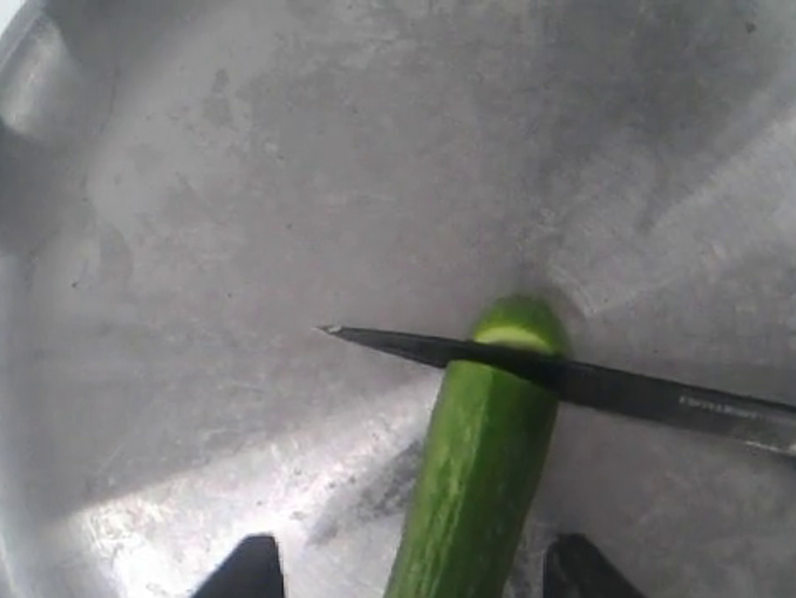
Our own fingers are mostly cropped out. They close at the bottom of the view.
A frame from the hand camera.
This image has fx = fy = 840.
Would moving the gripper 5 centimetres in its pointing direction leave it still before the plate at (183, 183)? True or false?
True
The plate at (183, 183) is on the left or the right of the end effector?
left
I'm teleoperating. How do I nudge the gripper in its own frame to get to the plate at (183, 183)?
5.2 centimetres left; 4.4 centimetres up; 9.6 centimetres forward
